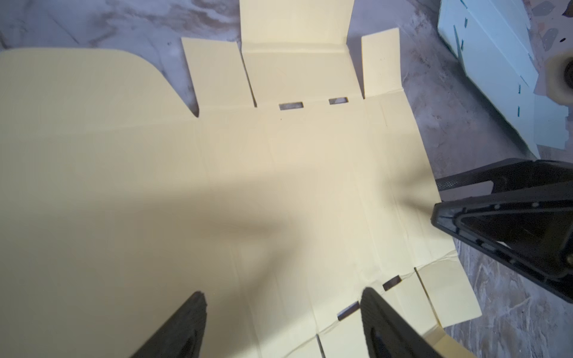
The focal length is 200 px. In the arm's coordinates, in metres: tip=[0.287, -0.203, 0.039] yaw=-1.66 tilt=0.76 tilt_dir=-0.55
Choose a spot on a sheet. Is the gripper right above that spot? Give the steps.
Sheet: pixel (248, 186)
Where the gripper would land: (260, 287)
Gap right in the image: about -0.009 m
Gap up in the image: about 0.058 m
Image right, in the arm's axes = (cos(yaw), sin(yaw)) = (cos(-1.66), sin(-1.66)) = (-0.089, -0.996)
Image up, in the arm's axes = (-sin(yaw), cos(yaw)) = (0.996, -0.089)
Move = gap right * image right + gap up * image up = -0.009 * (-0.089, -0.996) + 0.058 * (0.996, -0.089) = (0.059, 0.004) m
Goal = tip + move = (0.287, -0.203) + (0.059, 0.004) = (0.346, -0.199) m
Length of the move = sqrt(0.059^2 + 0.004^2) = 0.059 m
Lined up (within 0.02 m)? 0.059 >= 0.02, so no
